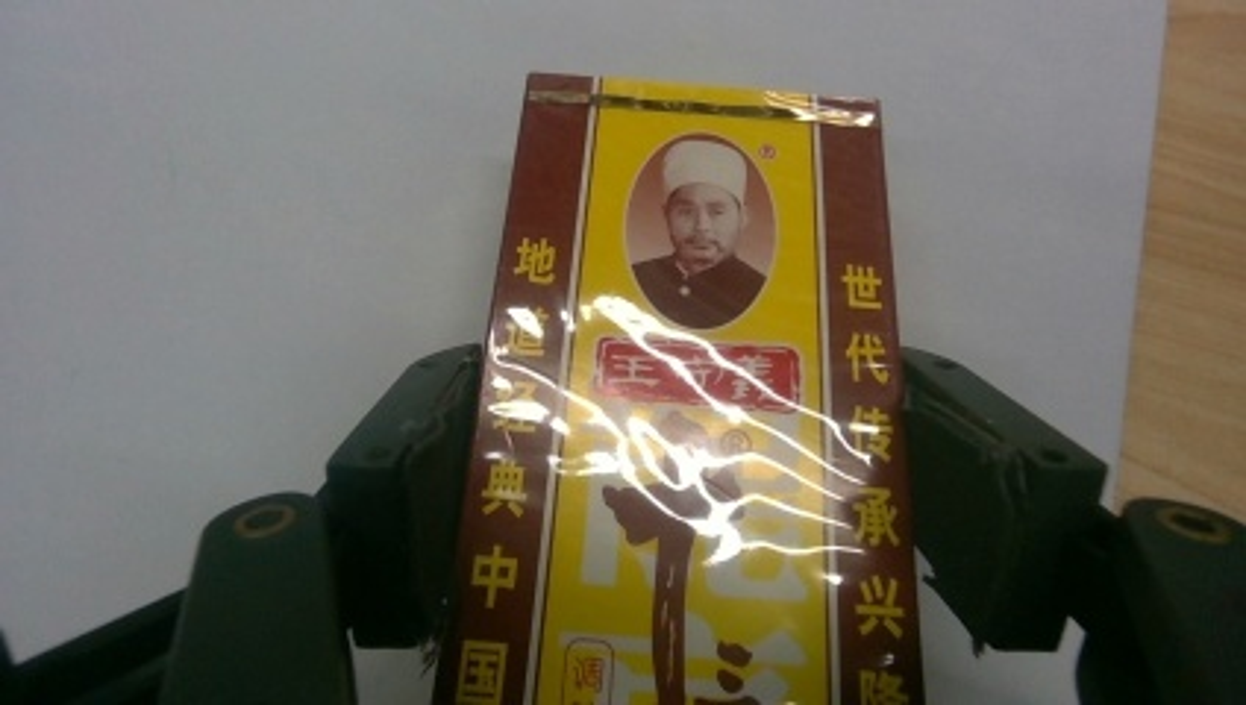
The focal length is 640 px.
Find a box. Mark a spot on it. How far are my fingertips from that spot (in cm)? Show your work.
Where the fingertips would meet: pixel (672, 389), depth ≈ 11.2 cm
Box: pixel (686, 541), depth ≈ 7.1 cm
Ahead = object depth - fingertip depth = 7.1 - 11.2 = -4.1 cm
Right of the fingertips ≈ -0.2 cm
Down from the fingertips ≈ 1.5 cm
Straight-line distance = √(ahead² + right² + down²) = √((-4.1)² + (-0.2)² + 1.5²) = 4.4 cm
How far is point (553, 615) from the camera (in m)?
0.068
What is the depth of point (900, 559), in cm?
7.2
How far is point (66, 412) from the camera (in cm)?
11.1
